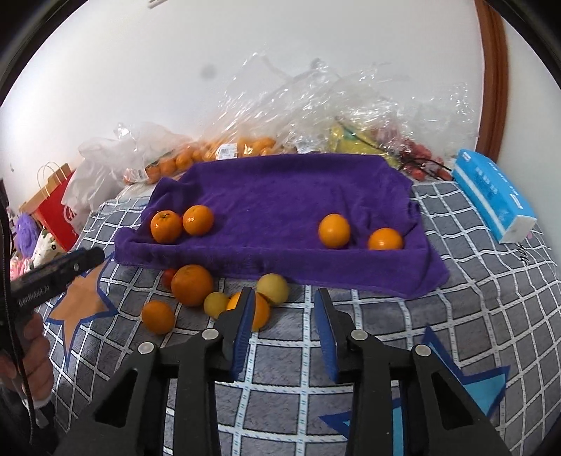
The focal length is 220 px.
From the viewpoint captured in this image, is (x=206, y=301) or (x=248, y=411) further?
(x=206, y=301)

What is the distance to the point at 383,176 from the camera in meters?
0.260

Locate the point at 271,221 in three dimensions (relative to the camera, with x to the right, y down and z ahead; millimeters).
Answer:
(-16, -22, 263)

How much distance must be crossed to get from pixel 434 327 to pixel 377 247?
0.092 m

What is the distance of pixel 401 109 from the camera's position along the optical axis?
0.874 ft

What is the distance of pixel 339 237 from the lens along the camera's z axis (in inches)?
7.99

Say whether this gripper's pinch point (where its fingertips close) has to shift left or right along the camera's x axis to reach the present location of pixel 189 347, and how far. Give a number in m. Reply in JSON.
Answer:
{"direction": "left", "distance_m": 0.036}

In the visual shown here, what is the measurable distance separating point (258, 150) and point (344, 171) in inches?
6.69

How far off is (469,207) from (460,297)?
163 millimetres

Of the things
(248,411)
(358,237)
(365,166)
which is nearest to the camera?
(248,411)

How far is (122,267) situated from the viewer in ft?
0.741

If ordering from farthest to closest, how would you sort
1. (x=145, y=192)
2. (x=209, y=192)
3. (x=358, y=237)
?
1. (x=145, y=192)
2. (x=209, y=192)
3. (x=358, y=237)

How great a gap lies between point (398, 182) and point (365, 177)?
0.239 feet

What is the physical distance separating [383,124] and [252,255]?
0.309 m

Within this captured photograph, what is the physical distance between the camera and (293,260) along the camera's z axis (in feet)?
0.596

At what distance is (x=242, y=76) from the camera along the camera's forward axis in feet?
1.035

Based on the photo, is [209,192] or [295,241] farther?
[209,192]

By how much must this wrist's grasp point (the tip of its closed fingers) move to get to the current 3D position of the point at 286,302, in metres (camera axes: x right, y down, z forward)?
(0.001, 0.020, 0.058)

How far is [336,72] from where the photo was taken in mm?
339

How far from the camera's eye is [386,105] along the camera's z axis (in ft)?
0.896

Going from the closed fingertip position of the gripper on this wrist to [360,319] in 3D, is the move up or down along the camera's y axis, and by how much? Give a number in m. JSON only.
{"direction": "down", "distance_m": 0.029}

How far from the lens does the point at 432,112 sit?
0.330 meters

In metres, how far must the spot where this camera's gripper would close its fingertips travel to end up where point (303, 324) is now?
0.053

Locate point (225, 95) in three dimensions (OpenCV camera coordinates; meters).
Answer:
(-0.119, -0.287, 0.352)

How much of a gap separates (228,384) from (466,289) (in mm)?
227

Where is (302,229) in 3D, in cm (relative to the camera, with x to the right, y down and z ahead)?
(2.0, -1.0, 24.3)

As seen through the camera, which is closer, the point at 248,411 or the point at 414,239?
the point at 248,411
